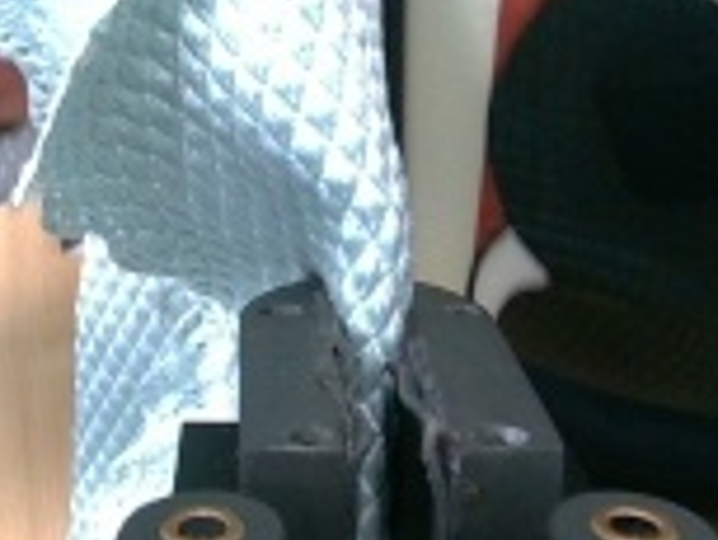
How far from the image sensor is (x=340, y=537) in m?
0.076

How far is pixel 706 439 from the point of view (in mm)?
115

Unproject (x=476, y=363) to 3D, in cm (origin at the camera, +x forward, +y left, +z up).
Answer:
(8.7, -1.0, -0.8)

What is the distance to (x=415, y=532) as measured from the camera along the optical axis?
8.5cm

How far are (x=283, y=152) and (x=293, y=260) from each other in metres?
0.012

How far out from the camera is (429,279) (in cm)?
10.7

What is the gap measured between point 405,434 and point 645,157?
0.115 ft

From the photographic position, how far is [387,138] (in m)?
0.090

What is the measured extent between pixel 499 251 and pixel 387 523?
0.028m

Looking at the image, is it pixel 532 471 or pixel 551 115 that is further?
pixel 551 115

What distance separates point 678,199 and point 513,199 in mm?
18

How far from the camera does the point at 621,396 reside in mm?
119

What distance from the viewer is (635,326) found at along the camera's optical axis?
11.2 centimetres

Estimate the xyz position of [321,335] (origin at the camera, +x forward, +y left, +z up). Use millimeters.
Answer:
(90, 3, -6)

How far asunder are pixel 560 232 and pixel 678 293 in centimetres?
1.3

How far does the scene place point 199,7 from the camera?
0.091 m

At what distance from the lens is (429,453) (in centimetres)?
8.1

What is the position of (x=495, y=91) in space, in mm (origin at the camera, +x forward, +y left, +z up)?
(104, -13, 18)

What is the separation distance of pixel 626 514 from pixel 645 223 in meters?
0.038
